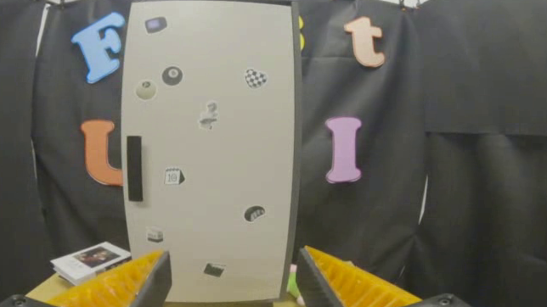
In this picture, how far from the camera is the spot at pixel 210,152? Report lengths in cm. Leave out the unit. 55.8
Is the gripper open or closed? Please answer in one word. Open
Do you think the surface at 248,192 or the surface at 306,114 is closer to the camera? surface at 248,192
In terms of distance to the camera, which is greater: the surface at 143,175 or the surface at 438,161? surface at 438,161
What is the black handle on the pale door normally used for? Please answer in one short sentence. It is used for pulling the door open.
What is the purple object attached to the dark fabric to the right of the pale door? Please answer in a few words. A decorative letter I
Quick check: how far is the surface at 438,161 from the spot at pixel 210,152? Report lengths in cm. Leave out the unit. 109.1
